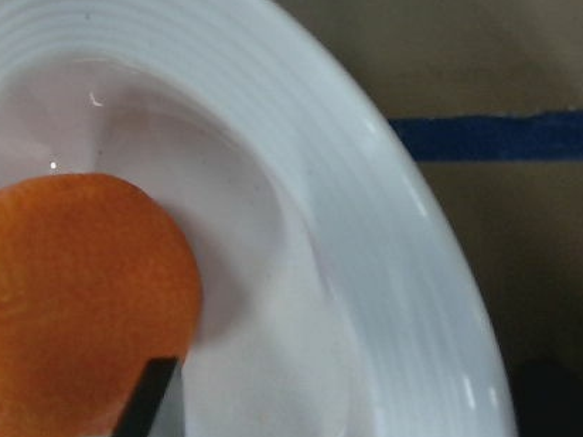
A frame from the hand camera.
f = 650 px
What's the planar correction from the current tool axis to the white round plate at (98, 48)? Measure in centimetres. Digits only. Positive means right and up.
-6.2, +8.1
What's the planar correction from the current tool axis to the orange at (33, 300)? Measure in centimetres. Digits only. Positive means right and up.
-7.0, +2.6
